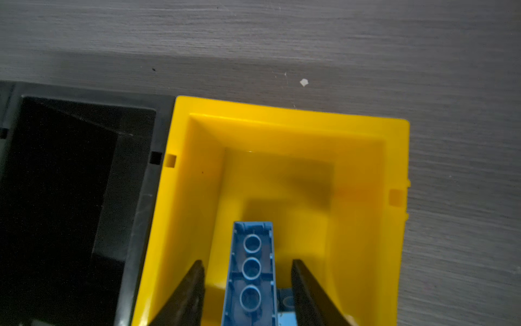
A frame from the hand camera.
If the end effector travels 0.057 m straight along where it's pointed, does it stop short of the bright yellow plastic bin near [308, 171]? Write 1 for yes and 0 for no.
1
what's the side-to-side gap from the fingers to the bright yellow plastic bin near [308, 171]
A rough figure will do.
Right: 5 cm
